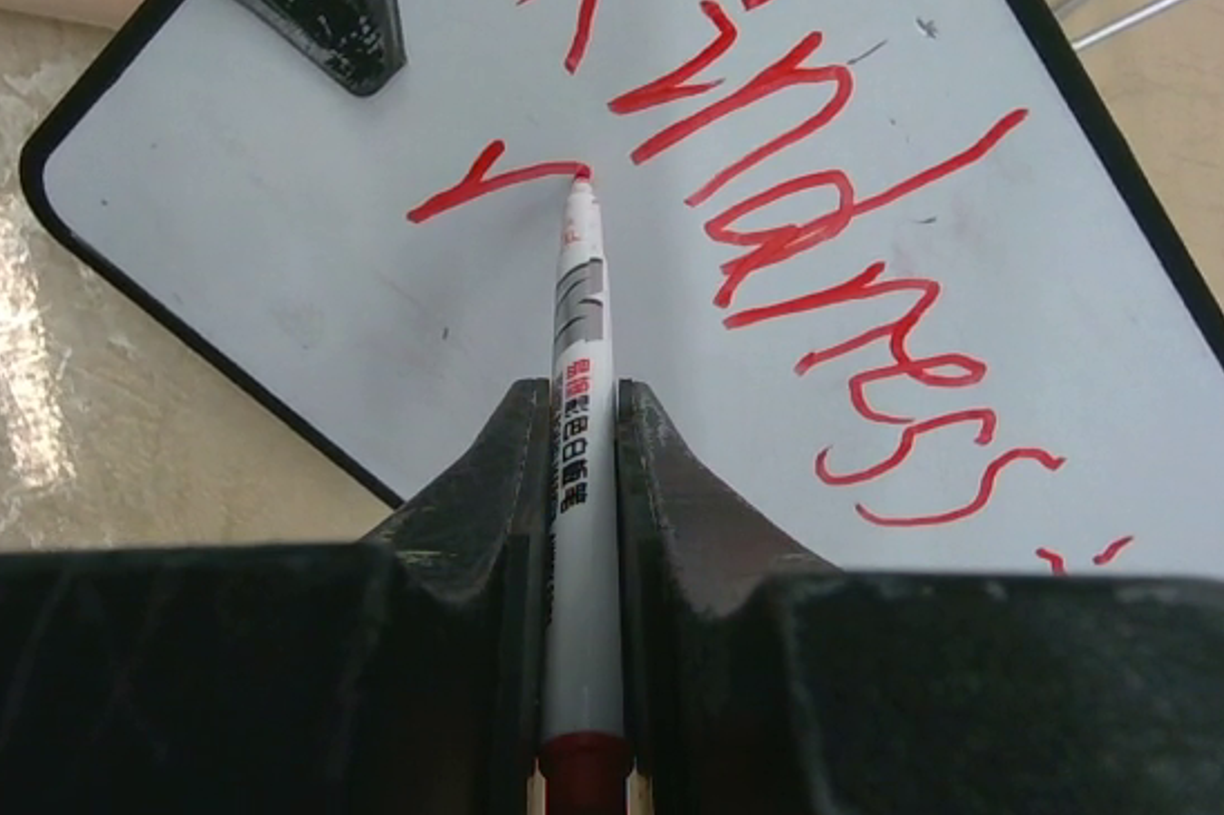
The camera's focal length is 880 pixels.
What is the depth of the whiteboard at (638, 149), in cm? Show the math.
Real span ≈ 23.4 cm
Endpoints: (44, 131), (1133, 165)
Apparent span = sqrt((1133 - 44)^2 + (165 - 131)^2) = 1090 px
Distance from the camera = focal length * real span / apparent span = 880 * 23.4 / 1090 = 18.9 cm
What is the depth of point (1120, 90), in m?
0.400
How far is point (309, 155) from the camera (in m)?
0.195
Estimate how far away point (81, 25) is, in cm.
24.9
